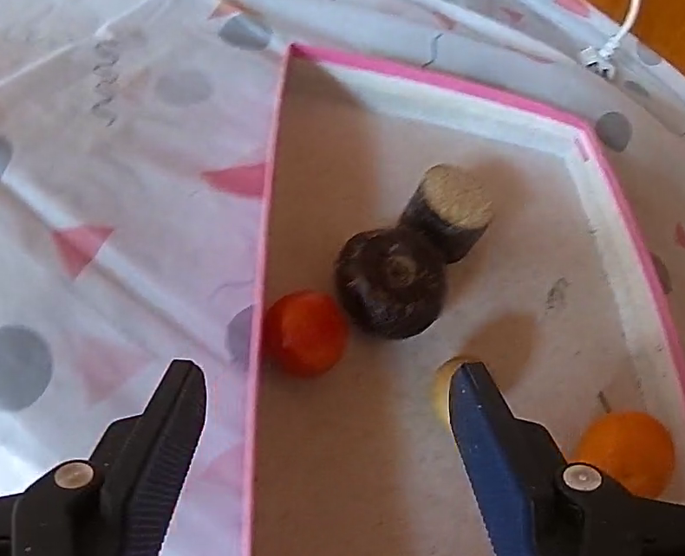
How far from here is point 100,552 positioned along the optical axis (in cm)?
6.3

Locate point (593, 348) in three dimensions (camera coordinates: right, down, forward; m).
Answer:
(0.119, 0.035, 0.232)

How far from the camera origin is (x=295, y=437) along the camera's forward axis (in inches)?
6.77

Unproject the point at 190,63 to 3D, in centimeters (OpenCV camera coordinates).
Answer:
(-8.3, -11.5, 26.4)

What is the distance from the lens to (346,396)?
18.6 centimetres

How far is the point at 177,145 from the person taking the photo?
0.23 meters

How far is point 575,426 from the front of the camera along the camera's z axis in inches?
8.12

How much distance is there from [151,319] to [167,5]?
21.0 cm

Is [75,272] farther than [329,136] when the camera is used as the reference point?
No

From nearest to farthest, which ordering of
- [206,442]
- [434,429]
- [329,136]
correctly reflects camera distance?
[206,442]
[434,429]
[329,136]

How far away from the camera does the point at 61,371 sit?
0.527 ft

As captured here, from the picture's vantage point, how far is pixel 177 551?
14.5cm

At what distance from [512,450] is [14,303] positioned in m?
0.17

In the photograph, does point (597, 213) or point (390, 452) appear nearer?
point (390, 452)

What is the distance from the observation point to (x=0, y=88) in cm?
21.7

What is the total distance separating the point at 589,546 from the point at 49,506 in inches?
3.08

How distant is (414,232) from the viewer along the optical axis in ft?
0.67

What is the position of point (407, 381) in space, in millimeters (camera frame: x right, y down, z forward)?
(24, 39, 196)

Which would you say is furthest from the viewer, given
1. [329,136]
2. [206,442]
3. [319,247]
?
[329,136]

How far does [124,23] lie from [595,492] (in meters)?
0.32

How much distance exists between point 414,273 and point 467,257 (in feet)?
0.18

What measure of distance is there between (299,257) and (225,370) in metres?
0.06

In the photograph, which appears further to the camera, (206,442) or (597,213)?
(597,213)
